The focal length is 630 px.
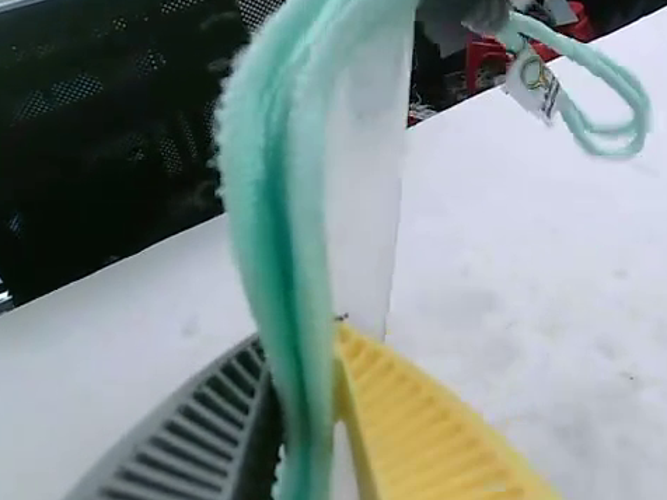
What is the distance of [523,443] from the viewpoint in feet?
0.887

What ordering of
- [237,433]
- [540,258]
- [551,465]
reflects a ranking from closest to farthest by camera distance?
[237,433], [551,465], [540,258]

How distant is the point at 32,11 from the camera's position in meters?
0.432

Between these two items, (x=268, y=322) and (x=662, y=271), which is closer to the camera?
(x=268, y=322)

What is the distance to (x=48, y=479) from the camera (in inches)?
12.74

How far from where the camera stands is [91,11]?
17.82 inches

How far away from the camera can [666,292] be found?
318 mm

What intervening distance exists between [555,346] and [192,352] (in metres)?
0.203

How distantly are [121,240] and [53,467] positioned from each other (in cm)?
32.4

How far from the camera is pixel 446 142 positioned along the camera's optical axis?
1.684 ft

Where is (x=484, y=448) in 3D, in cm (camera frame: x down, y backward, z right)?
(3.1, -9.9, 2.3)

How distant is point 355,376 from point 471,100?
1.612 ft

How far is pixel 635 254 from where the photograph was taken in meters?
0.347

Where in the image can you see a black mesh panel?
[84, 97]

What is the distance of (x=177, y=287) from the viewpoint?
43.8 cm

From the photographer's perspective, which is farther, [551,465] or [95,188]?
[95,188]

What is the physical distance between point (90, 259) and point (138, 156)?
0.122 meters

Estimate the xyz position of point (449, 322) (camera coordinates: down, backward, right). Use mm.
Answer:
(39, -340, 62)
